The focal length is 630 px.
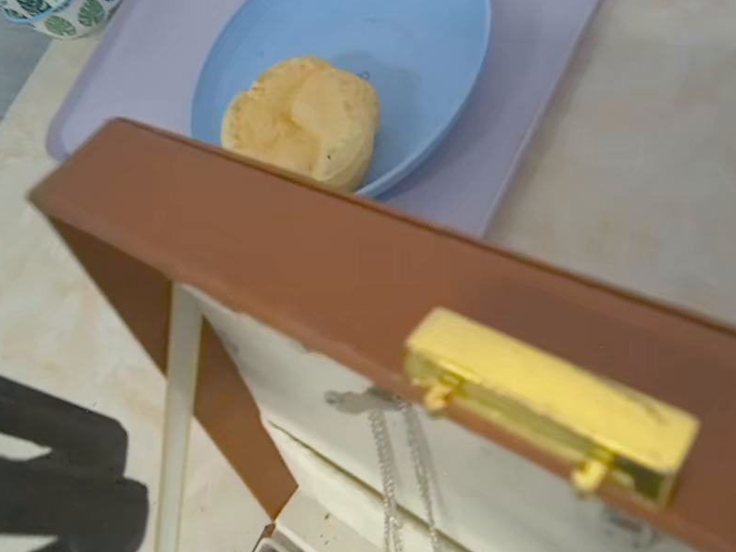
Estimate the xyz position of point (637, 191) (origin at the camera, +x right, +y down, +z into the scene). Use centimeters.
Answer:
(12.9, -3.6, 31.7)

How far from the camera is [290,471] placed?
237 mm

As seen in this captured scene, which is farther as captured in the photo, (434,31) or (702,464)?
(434,31)

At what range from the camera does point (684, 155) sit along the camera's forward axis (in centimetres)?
31.7

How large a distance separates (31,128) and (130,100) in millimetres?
111

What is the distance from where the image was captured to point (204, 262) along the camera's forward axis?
10.5 cm

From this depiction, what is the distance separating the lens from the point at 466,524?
15.2cm

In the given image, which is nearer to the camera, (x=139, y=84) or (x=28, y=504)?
(x=28, y=504)

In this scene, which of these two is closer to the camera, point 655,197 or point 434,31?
point 655,197

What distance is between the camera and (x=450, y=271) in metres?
0.09

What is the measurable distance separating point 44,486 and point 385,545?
0.14 m

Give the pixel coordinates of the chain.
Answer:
(408,509)

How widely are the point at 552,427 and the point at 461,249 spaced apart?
33mm

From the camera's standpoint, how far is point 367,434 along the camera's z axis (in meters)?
0.15

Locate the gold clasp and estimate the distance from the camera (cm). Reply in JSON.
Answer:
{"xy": [551, 402], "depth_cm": 7.1}

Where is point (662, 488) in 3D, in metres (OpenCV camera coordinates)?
(0.031, 0.021, 0.067)

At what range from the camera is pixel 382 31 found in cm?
41.0

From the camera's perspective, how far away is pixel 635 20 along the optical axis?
35.6 centimetres

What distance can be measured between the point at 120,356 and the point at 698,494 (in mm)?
378
